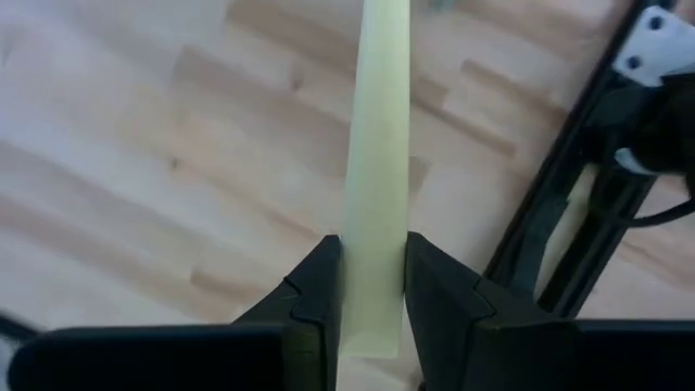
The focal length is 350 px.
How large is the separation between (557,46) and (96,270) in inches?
16.37

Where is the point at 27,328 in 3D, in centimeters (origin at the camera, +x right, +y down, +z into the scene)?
(-27.6, 11.7, 30.4)

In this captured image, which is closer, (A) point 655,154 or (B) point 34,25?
(A) point 655,154

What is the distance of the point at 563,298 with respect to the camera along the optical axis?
27.5cm

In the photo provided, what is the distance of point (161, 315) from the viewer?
30.2cm

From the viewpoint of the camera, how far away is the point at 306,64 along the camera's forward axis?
27.4 cm

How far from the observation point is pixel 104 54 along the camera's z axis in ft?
0.90

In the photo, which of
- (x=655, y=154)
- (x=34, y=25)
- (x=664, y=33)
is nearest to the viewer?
(x=655, y=154)

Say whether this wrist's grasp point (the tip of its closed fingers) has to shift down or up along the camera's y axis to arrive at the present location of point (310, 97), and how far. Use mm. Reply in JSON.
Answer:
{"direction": "up", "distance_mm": 94}

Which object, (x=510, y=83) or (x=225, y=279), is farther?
(x=225, y=279)

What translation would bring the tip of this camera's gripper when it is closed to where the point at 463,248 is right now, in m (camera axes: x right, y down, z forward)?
(0.086, 0.026, 0.182)

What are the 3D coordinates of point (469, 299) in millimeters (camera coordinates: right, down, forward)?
(23, 20, 66)

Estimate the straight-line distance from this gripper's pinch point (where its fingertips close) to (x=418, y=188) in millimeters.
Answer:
184

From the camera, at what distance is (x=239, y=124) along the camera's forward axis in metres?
0.28

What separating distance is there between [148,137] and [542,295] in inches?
13.47

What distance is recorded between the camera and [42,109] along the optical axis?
0.28 metres

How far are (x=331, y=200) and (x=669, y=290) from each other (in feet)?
0.95

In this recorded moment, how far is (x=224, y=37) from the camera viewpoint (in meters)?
0.27

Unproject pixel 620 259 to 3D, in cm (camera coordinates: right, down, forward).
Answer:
(22.3, 5.3, 28.5)

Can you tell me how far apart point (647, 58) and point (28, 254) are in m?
0.51

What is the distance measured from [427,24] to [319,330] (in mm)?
266

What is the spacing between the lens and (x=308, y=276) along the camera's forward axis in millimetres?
77

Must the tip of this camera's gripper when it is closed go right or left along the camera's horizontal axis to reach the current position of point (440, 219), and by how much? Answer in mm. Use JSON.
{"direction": "right", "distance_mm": 66}

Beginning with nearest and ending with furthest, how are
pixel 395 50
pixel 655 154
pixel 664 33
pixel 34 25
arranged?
pixel 395 50
pixel 655 154
pixel 664 33
pixel 34 25

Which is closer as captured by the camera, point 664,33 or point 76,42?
point 664,33

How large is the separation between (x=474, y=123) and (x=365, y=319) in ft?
0.72

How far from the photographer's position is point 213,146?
0.928ft
